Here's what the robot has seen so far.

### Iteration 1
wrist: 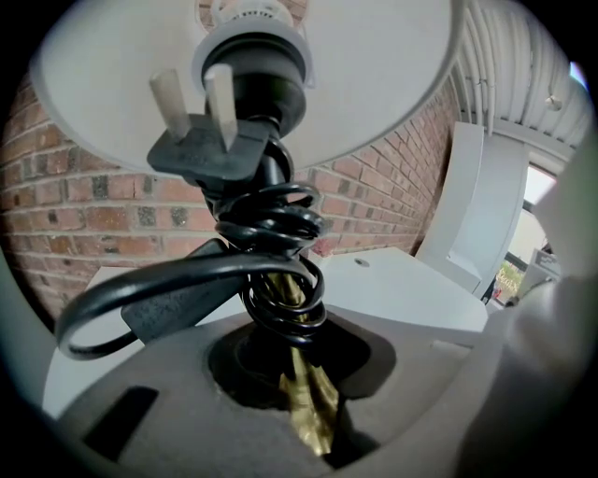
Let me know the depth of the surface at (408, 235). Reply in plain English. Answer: Approximately 89.6 centimeters.

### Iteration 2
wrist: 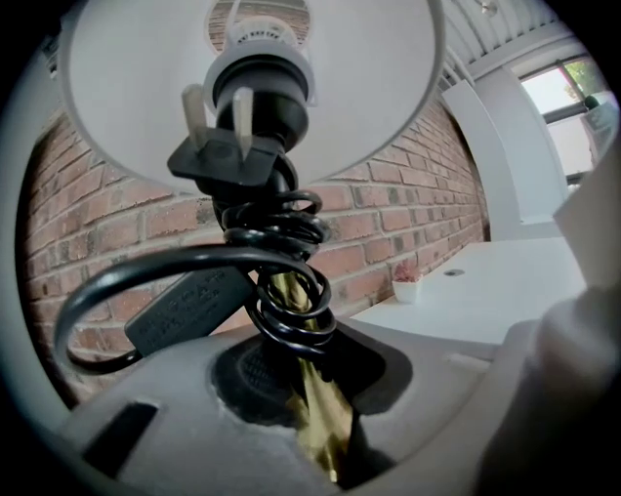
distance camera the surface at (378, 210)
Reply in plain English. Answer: Its depth is about 29.7 centimeters.
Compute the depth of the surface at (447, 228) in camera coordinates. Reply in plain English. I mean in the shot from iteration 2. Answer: About 43.1 centimeters.
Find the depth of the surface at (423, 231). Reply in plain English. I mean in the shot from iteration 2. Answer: Estimated at 36.0 centimeters.
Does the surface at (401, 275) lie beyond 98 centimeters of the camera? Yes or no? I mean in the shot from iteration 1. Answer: No
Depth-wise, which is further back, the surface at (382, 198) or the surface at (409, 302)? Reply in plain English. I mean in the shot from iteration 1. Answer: The surface at (382, 198), it's more distant.
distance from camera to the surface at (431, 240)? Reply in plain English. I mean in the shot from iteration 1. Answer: Maybe 94.6 centimeters.
